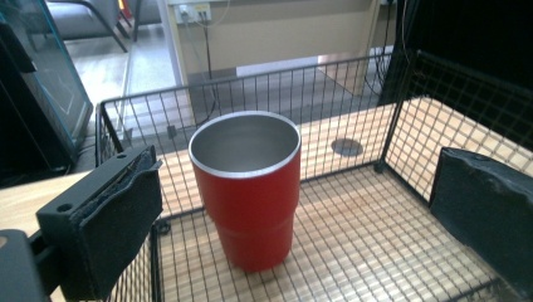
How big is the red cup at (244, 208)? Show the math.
True size: about 14.3 cm
Opposite edges: (244, 112), (244, 269)
Size in pixels = 269 - 112 = 157 px
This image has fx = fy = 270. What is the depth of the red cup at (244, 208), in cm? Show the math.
Depth = focal length * true size / size in pixels = 270 * 14.3 / 157 = 24.6 cm
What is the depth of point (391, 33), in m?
1.735
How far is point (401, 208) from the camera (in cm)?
32.8
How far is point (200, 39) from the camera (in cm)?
138.0
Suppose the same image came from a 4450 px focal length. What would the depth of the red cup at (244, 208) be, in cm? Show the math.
Depth = focal length * true size / size in pixels = 4450 * 14.3 / 157 = 405.3 cm
